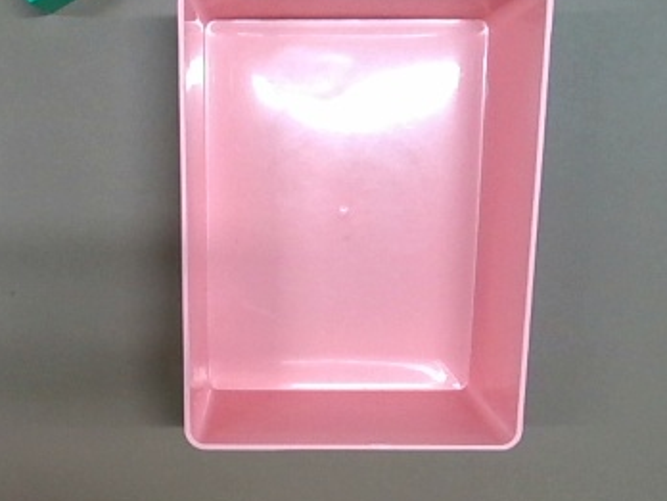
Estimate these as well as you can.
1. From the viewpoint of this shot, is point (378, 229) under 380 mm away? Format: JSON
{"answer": false}
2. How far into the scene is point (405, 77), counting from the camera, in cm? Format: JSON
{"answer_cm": 59.1}
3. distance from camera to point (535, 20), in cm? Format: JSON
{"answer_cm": 51.9}
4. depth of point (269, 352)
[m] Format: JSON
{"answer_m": 0.618}
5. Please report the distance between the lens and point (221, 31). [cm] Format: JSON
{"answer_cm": 57.2}
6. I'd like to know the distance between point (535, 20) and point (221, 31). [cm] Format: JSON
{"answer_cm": 22.7}
